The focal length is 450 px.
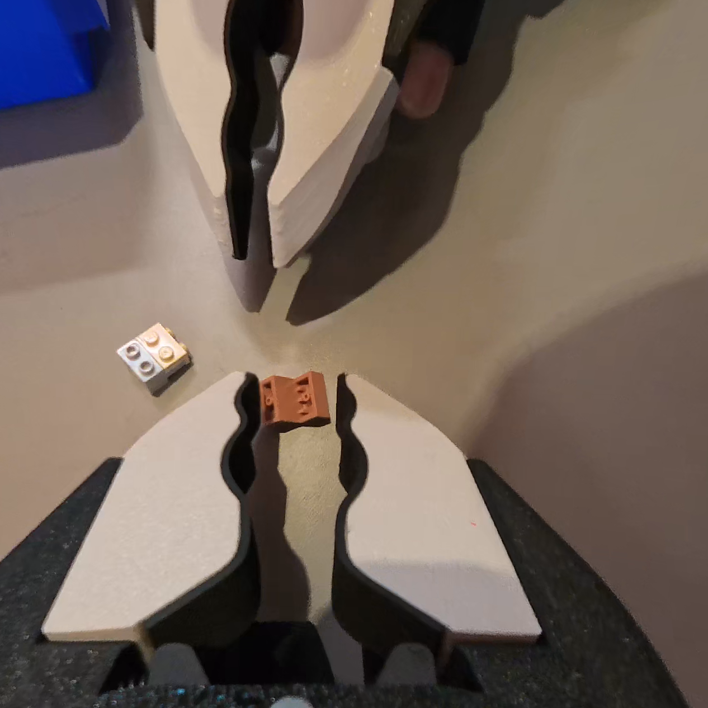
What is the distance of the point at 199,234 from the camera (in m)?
0.179

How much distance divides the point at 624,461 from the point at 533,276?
7.1 centimetres

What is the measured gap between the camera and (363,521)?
0.249 feet

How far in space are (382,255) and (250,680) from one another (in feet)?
0.495

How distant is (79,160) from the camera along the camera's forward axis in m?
0.189

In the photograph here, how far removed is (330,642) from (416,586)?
8.1cm

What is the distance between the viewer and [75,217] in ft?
0.584

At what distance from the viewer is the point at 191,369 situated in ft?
0.513

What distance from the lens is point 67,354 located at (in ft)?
0.509

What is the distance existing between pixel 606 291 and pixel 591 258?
1.4cm

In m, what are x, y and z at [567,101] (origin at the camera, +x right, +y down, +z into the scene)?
(0.083, -0.098, 0.212)

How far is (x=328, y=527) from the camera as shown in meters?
0.138

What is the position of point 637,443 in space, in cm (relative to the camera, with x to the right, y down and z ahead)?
(9.0, 3.1, 15.6)

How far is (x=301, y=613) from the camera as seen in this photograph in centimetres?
12.7

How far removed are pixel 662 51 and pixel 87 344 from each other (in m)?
0.260

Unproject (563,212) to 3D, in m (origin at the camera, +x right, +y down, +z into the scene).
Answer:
(0.076, -0.050, 0.191)

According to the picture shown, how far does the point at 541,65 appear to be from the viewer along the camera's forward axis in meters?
0.219
